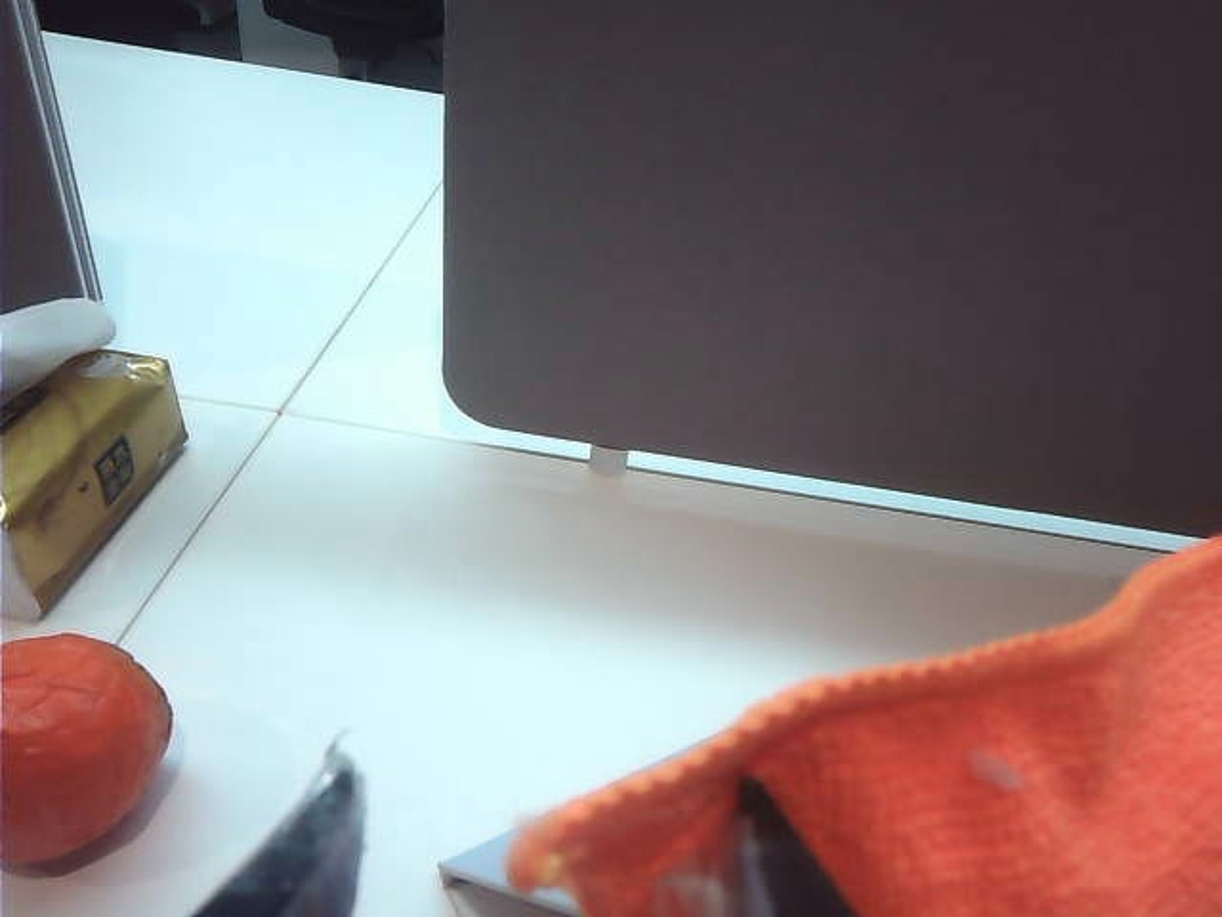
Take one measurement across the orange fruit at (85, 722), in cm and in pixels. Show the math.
True span ≈ 6.7 cm
Edge pixels: (85, 639), (85, 843)
Span in the image = 843 - 639 = 204 px
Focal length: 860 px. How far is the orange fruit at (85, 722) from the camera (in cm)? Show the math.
Depth = focal length × true span / span in the image = 860 × 6.7 / 204 = 28.2 cm
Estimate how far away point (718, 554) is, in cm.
48.2
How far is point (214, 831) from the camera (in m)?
0.32
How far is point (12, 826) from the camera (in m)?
0.27
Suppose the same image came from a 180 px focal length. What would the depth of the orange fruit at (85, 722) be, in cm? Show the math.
Depth = focal length × true span / span in the image = 180 × 6.7 / 204 = 5.9 cm
